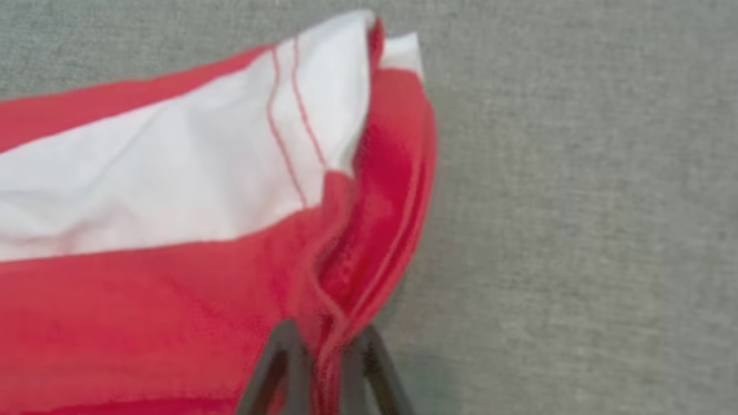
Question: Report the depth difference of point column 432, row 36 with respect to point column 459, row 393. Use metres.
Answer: Point column 432, row 36 is farther by 0.04 meters.

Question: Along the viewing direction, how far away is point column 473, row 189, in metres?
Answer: Around 0.15 meters.

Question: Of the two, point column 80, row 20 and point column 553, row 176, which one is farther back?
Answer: It would be point column 80, row 20.

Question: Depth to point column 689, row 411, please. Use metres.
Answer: About 0.12 meters.

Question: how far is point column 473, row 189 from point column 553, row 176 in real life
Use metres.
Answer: The distance is about 0.02 meters.

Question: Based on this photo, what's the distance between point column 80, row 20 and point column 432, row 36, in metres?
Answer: Just about 0.10 meters.

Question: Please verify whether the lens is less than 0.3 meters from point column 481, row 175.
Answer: Yes.

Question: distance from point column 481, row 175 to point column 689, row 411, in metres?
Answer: Estimated: 0.07 meters.

